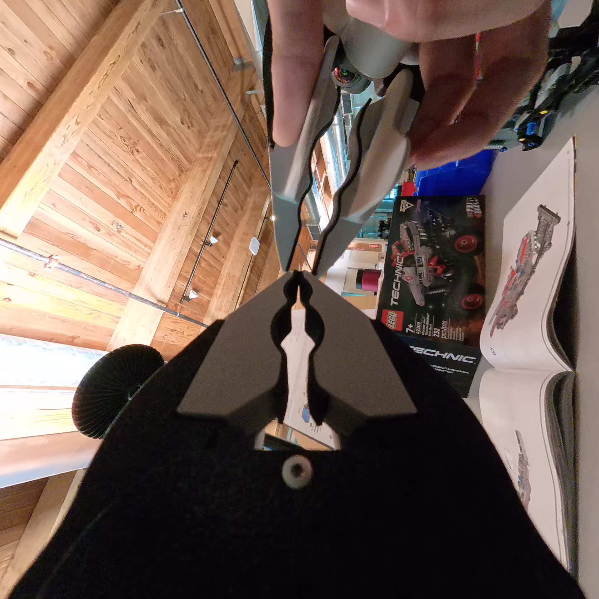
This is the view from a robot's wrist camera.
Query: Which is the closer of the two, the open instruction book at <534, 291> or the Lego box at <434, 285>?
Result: The open instruction book.
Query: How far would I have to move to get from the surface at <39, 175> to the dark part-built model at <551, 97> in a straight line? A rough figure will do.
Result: 250 centimetres.
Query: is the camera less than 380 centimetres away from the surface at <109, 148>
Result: Yes.
